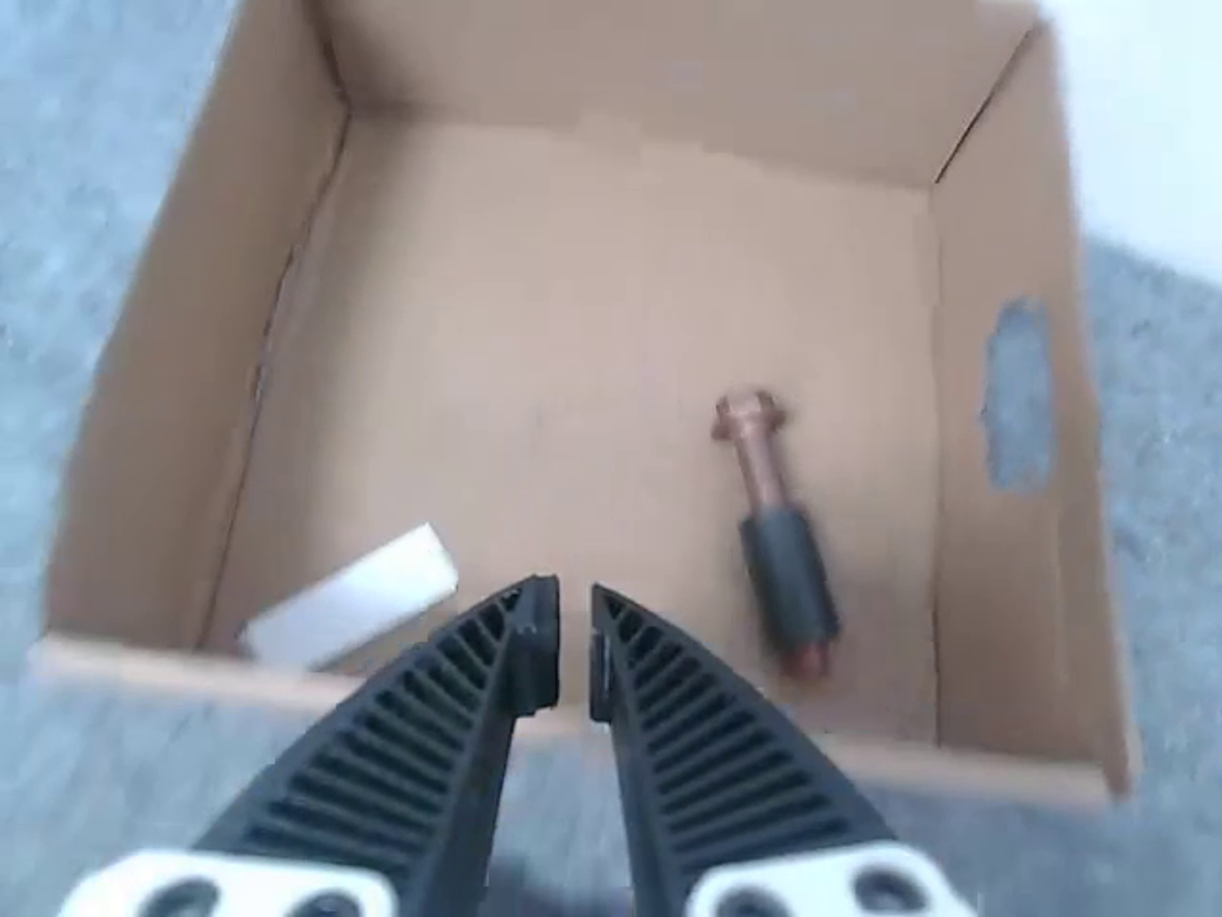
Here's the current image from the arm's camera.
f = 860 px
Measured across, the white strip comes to 0.8 inches.
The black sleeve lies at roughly 8.4 inches from the camera.
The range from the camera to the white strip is 8.4 inches.
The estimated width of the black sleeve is 0.7 inches.
